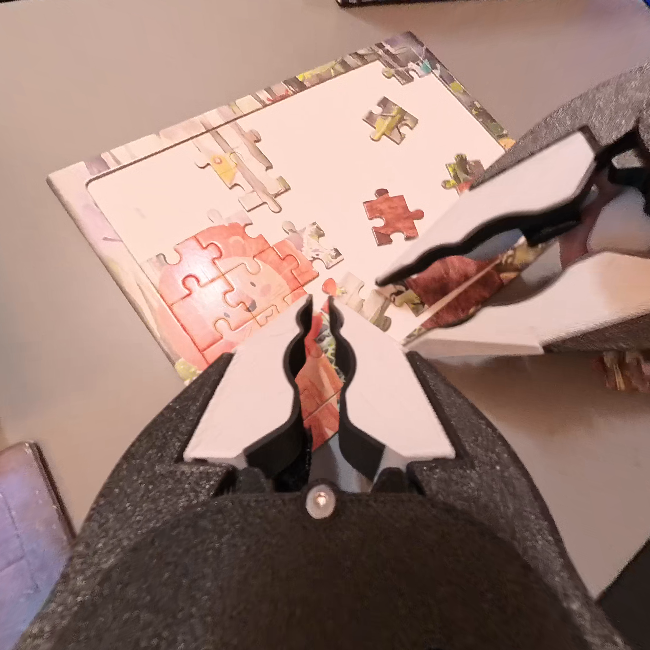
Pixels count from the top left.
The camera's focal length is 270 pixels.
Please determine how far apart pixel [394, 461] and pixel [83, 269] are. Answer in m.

~0.18 m

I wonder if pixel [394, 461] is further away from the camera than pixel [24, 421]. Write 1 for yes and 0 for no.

0

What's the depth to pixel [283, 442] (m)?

~0.07 m

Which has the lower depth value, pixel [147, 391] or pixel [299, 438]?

pixel [299, 438]

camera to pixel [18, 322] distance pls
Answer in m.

~0.14 m

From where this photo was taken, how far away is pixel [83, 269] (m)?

~0.15 m

